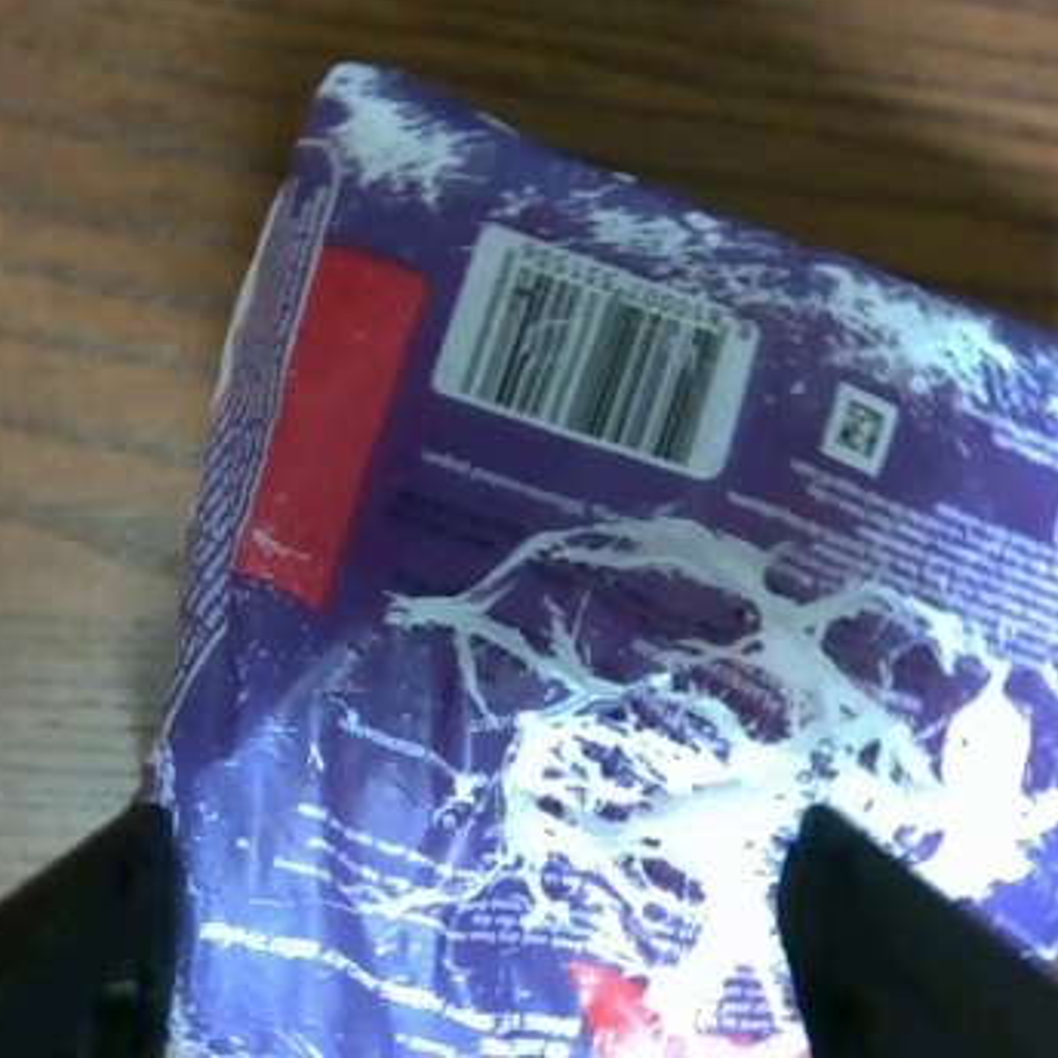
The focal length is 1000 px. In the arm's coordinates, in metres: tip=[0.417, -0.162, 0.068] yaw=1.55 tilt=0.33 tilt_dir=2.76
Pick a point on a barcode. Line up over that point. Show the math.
Barcode: pixel (601, 352)
Going straight down, the gripper lands at: (454, 803)
Error right in the image ≈ 0.015 m
Error up in the image ≈ 0.047 m
Image right, in the arm's axes = (cos(yaw), sin(yaw)) = (cos(1.55), sin(1.55)) = (0.021, 1.000)
Image up, in the arm's axes = (-sin(yaw), cos(yaw)) = (-1.000, 0.021)
Move = error right · image right + error up · image up = 0.015 · (0.021, 1.000) + 0.047 · (-1.000, 0.021) = (-0.047, 0.016) m
New position = tip + move = (0.417, -0.162) + (-0.047, 0.016) = (0.370, -0.146) m
Distance to move = √((-0.047)² + 0.016²) = 0.050 m
Lined up before the move (within 0.02 m)? 0.050 ≥ 0.02, so no
